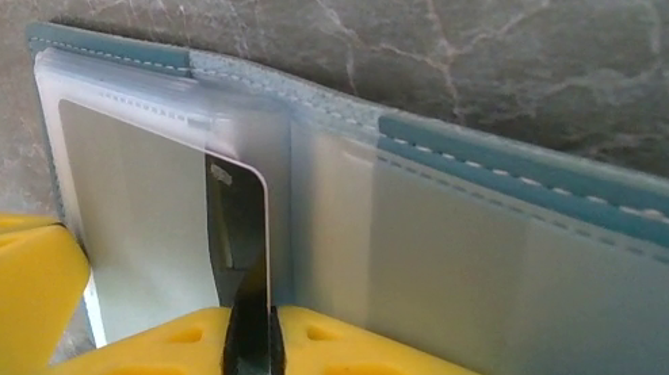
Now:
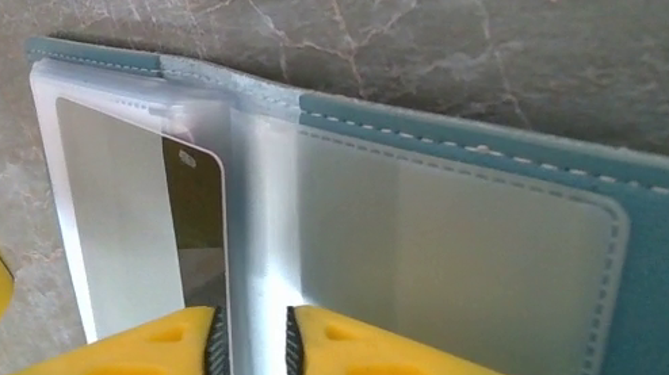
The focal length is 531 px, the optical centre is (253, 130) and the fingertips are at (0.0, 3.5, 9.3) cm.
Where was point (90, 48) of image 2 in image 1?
[103, 38]
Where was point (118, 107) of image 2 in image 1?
[146, 116]
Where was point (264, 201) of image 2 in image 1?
[321, 228]
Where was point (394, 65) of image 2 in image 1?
[508, 80]
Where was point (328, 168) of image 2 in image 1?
[410, 203]
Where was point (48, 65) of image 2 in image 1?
[54, 57]
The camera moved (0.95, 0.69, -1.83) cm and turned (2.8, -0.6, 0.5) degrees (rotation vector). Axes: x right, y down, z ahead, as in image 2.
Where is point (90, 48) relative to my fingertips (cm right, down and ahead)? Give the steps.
In image 1: (103, 38)
Lens distortion: small
Corrected for the turn = (103, 38) rotated by (-2.8, 0.6, -0.5) degrees = (109, 66)
Shift in x = 109 - 90 = 19 px
Pixels from centre = 109 - 253 = -144 px
Depth = (focal length * move right - pixels from centre * move ahead) / shift = (531 * 0.95 - (-144) * (-1.83)) / 19 = (504.45 - 263.52) / 19 = 240.93 / 19 = 12.7 cm
Right of the camera = (x - centre x) * depth / focal length = (90 - 253) * 12.7 / 531 = -3.9 cm
Down from the camera = (y - centre y) * depth / focal length = (48 - 130) * 12.7 / 531 = -2.0 cm
Offset = (right, down, depth) - fingertips = (-3.9, -2.0, 12.7) - (0.0, 3.5, 9.3) = (-3.9, -5.5, 3.4) cm
Would closing now pinch that exact spot? no
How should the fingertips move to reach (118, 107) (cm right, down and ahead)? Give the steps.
In image 1: (146, 116)
Lens distortion: small
Corrected for the turn = (146, 116) rotated by (-2.8, 0.6, -0.5) degrees = (152, 143)
Shift in y = 143 - 107 = 36 px
Pixels from centre = 143 - 130 = 13 px
Depth = (focal length * move down - pixels from centre * move ahead) / shift = (531 * 0.69 - 13 * (-1.83)) / 36 = (366.39 - (-23.79)) / 36 = 390.18 / 36 = 10.8 cm
Right of the camera = (x - centre x) * depth / focal length = (118 - 253) * 10.8 / 531 = -2.7 cm
Down from the camera = (y - centre y) * depth / focal length = (107 - 130) * 10.8 / 531 = -0.5 cm
Offset = (right, down, depth) - fingertips = (-2.7, -0.5, 10.8) - (0.0, 3.5, 9.3) = (-2.7, -4.0, 1.5) cm
Would closing now pinch that exact spot? no
